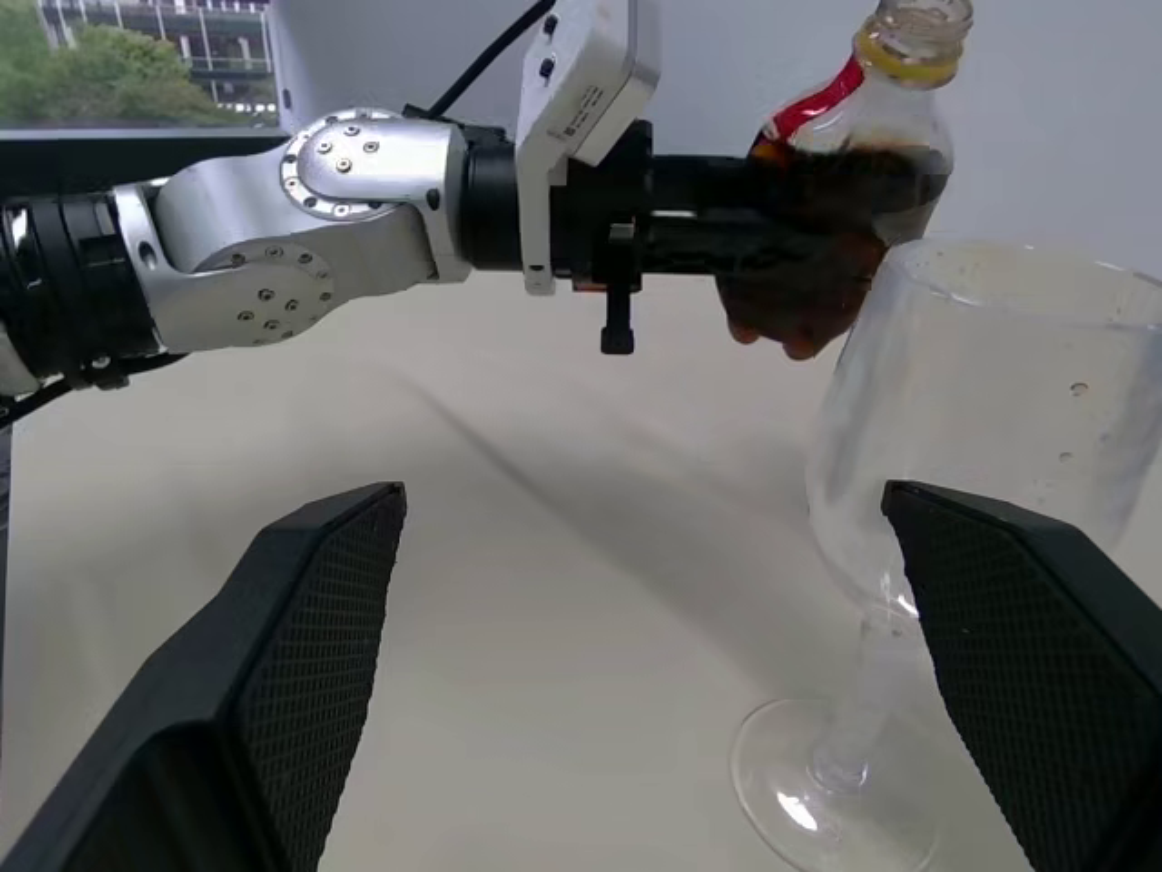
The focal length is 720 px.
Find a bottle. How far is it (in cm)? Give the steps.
Location: (861, 149)
Opposite edges: (757, 138), (938, 198)
Apparent size = sqrt((938 - 757)^2 + (198 - 138)^2) = 191 px
Physical size ≈ 6.2 cm
Distance from the camera = focal length * physical size / apparent size = 720 * 6.2 / 191 = 23.4 cm
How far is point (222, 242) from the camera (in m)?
0.226
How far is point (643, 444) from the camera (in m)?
0.375
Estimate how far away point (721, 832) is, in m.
0.208
